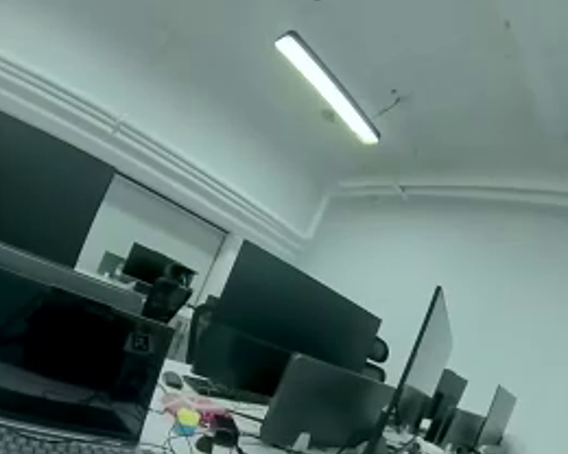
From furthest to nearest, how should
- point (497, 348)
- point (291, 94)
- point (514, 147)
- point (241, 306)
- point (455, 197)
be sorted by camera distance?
point (291, 94) > point (455, 197) > point (514, 147) > point (497, 348) > point (241, 306)

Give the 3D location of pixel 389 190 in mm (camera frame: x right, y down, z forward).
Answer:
(1117, -417, 3541)

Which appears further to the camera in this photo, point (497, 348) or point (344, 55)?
point (344, 55)

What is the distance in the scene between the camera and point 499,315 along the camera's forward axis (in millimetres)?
2233

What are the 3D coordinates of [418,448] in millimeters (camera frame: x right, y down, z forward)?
(506, 787, 957)

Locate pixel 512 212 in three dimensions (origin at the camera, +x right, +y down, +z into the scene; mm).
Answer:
(1983, -239, 2628)

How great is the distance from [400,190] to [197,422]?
129.37 inches

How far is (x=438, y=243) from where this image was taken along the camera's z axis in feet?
9.706

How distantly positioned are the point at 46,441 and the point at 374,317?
3.113 feet

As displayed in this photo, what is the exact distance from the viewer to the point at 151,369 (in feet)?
1.556

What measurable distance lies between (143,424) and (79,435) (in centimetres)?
10.5

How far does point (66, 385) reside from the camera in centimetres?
40.0

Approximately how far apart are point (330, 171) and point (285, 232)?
3.303ft

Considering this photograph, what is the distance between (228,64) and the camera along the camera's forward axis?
3402 millimetres

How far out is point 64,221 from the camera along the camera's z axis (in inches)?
23.56

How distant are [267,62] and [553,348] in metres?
3.448

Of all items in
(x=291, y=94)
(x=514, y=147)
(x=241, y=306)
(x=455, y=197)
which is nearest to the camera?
(x=241, y=306)

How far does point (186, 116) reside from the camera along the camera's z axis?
3.224m

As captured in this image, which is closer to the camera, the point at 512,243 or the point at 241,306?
the point at 241,306

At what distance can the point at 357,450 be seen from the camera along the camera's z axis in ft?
2.705

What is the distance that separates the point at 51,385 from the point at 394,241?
3248 mm

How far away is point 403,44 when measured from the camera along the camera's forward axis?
2543 millimetres

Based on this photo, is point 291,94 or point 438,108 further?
point 291,94
